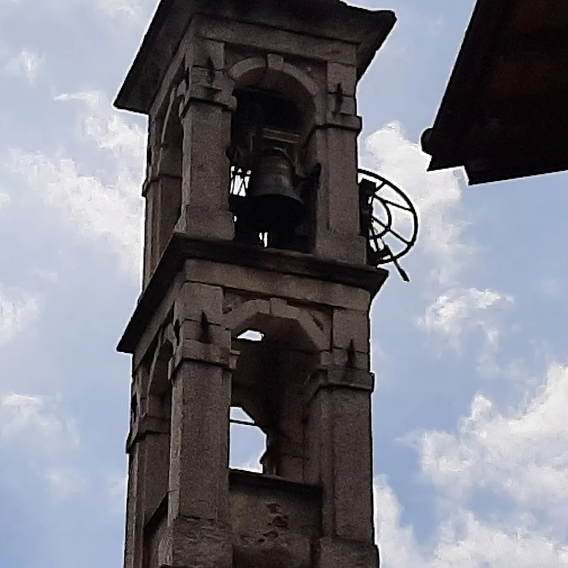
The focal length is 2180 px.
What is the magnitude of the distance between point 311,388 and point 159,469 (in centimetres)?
138

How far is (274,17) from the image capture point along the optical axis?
18887 millimetres

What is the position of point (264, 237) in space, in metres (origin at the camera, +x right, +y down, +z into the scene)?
(-0.17, -0.39, 18.30)

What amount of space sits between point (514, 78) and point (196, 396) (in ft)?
22.9

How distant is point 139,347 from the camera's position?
1833 centimetres

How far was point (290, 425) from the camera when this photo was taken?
17.7 metres

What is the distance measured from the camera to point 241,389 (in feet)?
59.4

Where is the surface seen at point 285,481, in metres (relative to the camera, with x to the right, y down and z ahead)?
(0.01, 1.52, 16.85)

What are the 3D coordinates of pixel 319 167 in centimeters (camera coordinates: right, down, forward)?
(30, -98, 1833)

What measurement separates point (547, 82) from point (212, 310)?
23.8 ft

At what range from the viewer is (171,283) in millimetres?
17592

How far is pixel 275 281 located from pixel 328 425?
125 cm

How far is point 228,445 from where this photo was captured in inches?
659

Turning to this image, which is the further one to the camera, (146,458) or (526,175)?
(146,458)

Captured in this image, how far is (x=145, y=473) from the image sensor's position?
17444 mm

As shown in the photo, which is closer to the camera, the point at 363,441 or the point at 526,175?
the point at 526,175

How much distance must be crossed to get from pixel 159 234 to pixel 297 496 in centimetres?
287

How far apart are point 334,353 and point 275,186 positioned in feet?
4.85

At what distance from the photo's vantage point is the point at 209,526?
1614 centimetres

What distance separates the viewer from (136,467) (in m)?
17.6
